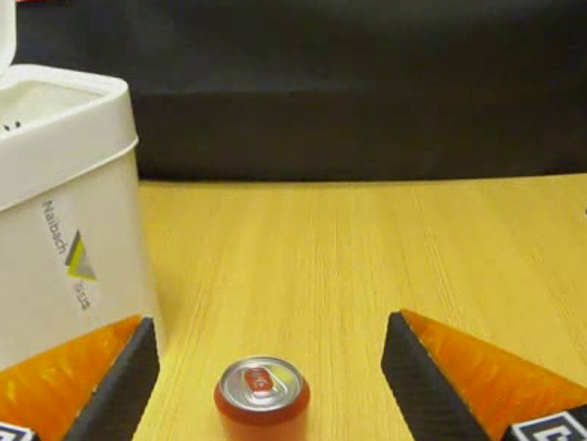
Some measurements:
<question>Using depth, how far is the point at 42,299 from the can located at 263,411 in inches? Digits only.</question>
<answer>5.9</answer>
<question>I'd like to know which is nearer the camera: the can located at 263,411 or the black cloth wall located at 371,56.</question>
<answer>can</answer>
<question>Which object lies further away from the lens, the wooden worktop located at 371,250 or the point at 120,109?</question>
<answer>wooden worktop located at 371,250</answer>
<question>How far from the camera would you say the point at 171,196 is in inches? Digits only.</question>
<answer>26.5</answer>
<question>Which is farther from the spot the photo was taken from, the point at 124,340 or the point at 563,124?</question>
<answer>point at 563,124</answer>
